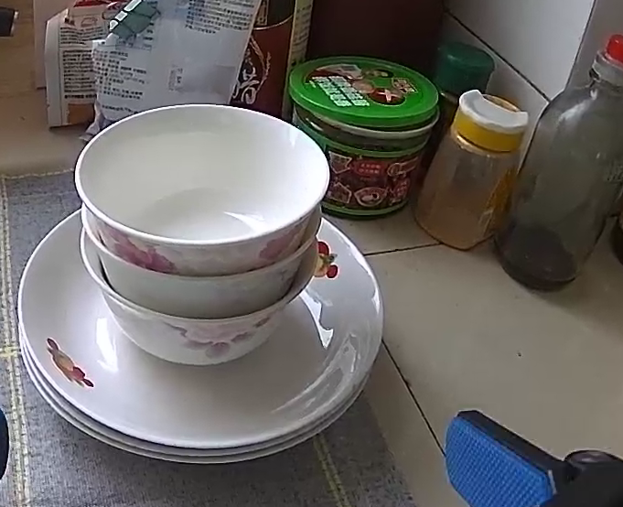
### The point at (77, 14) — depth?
about 467 millimeters

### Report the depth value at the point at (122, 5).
about 478 millimeters

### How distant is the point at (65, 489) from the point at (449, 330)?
about 237 millimeters

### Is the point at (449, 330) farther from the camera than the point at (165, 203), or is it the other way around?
the point at (449, 330)

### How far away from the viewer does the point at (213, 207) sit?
about 322 millimeters

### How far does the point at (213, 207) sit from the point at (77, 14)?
about 249 millimeters

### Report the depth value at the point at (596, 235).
about 415 millimeters

